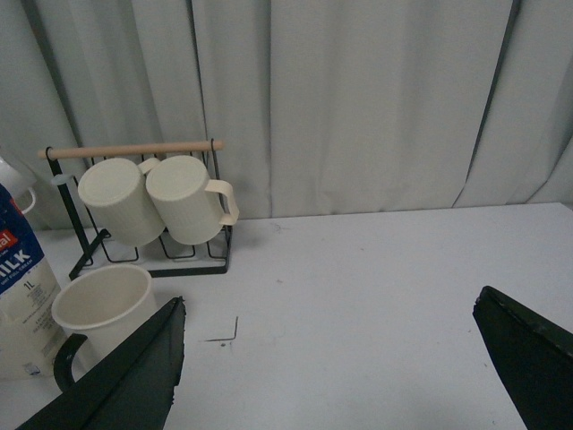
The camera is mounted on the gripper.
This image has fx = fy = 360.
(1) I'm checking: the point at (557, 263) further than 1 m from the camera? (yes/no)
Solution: No
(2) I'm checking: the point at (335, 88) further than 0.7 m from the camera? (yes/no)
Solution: No
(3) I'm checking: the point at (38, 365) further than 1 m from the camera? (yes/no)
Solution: No
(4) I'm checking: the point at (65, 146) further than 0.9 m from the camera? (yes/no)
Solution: No
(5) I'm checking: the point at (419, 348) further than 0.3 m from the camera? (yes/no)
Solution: Yes
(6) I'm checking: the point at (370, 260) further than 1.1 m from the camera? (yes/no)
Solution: No
